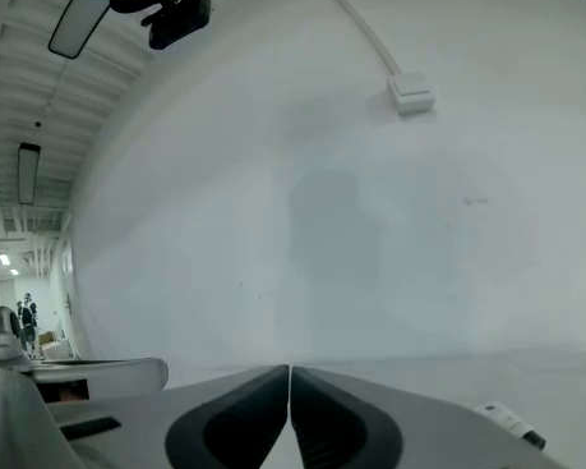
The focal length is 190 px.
The spot at pixel (x=272, y=147) is at a depth of 493 millimeters.
A straight line from the spot at pixel (x=272, y=147) to the spot at pixel (x=457, y=221) would be 460 millimeters long.
From the camera's viewpoint, the closer of the spot at pixel (x=430, y=253) and the spot at pixel (x=189, y=229) is the spot at pixel (x=430, y=253).
The estimated depth of the spot at pixel (x=355, y=242) from the camera is 398 millimeters.
